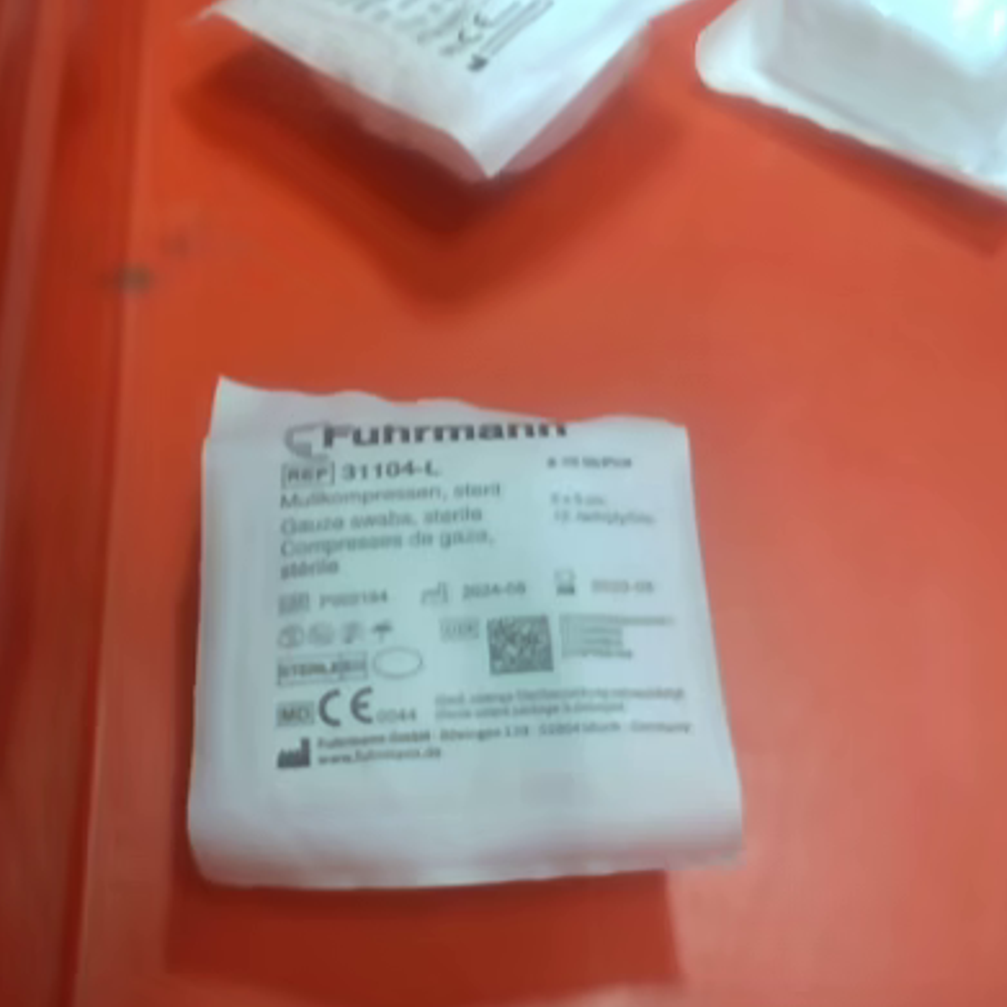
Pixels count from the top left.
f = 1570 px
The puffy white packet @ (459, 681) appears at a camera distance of 8 in.
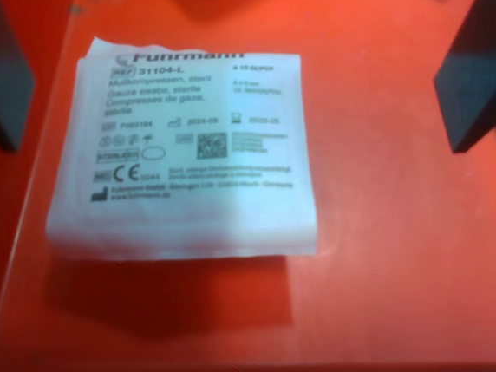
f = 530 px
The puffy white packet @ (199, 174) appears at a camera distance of 6 in.
